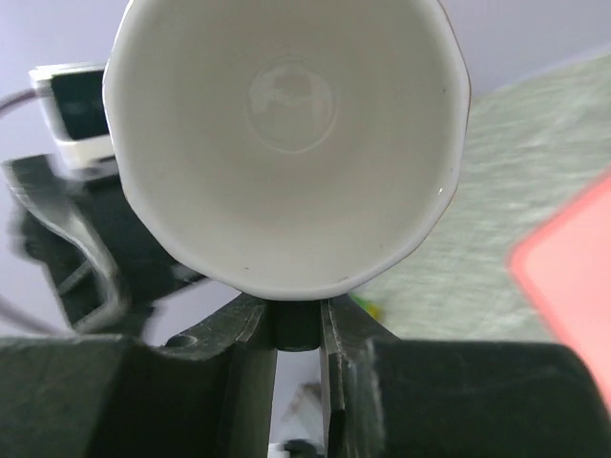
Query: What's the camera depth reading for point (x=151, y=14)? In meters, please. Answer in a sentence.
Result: Point (x=151, y=14) is at a depth of 0.082 m.
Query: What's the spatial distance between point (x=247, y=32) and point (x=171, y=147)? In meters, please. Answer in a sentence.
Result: The estimated distance from point (x=171, y=147) to point (x=247, y=32) is 0.036 m.
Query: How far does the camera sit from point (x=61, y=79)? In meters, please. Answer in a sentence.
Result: In camera coordinates, point (x=61, y=79) has a depth of 0.228 m.
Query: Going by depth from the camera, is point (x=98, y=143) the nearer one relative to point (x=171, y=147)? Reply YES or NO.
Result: NO.
